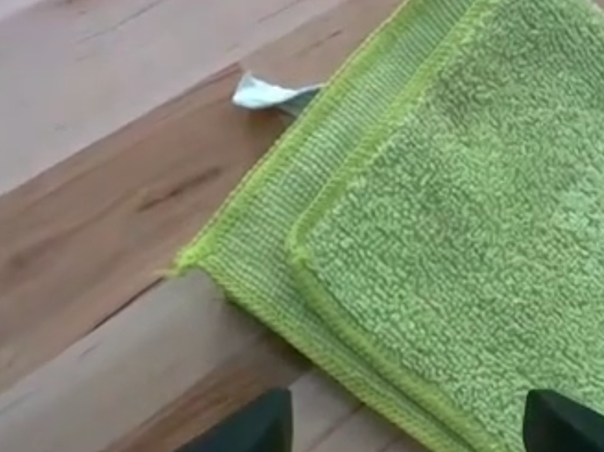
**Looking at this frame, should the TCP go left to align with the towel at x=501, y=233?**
No.

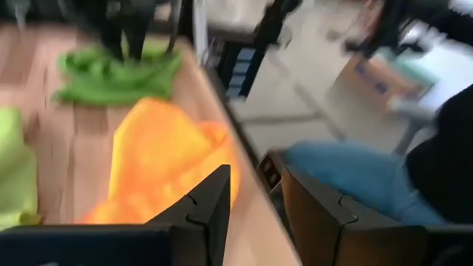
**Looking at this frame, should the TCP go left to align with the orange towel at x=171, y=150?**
Yes.

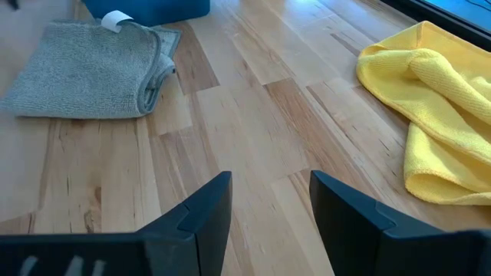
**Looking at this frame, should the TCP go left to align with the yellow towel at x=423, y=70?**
No.

